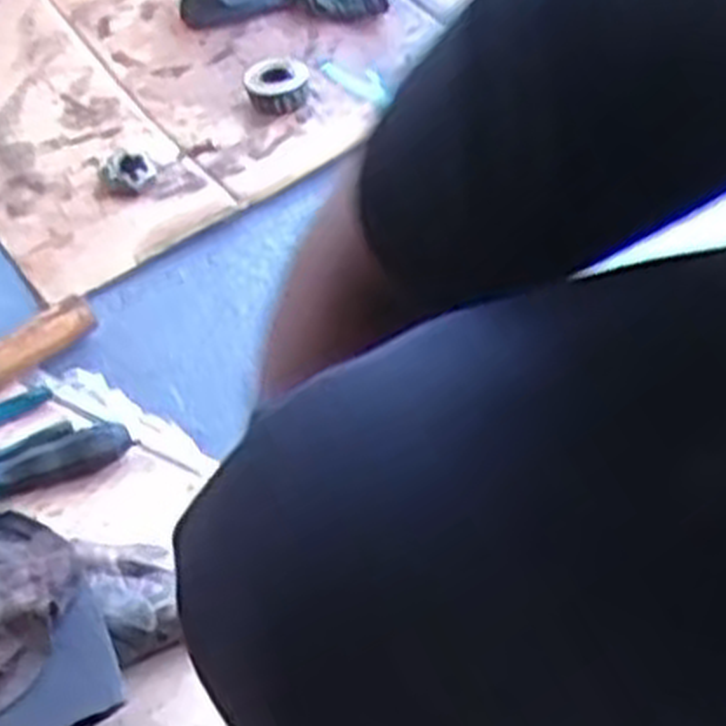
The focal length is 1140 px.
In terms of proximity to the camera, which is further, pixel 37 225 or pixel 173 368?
pixel 37 225

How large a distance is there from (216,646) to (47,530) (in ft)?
1.36

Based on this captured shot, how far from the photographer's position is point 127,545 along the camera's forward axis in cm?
70.3

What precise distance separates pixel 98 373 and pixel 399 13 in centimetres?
56.7

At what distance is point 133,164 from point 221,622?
0.71m

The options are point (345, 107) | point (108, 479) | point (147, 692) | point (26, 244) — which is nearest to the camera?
point (147, 692)

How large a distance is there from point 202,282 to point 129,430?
0.522 feet

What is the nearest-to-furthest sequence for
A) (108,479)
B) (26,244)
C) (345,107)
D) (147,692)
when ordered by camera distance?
(147,692) < (108,479) < (26,244) < (345,107)

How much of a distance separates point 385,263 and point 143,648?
1.060ft

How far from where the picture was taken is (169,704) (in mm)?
642

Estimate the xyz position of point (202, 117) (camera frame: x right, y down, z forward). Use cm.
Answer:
(-14.8, -22.7, 105.9)

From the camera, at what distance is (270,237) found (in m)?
0.94

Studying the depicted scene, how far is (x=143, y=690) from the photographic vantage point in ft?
2.13

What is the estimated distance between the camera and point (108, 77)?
110.2cm

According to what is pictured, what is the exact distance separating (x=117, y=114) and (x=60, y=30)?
0.379 feet

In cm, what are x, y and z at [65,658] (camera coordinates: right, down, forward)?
(-16.8, 16.7, 65.6)

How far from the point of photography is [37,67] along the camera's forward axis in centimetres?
108.4

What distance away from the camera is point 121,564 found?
69.0 centimetres

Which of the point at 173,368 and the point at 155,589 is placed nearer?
the point at 155,589

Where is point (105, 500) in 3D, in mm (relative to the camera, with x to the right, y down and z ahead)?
(-165, 88, 743)

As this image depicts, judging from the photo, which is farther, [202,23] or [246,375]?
[202,23]

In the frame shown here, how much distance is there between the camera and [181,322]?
86.8 cm

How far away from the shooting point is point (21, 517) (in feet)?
2.38
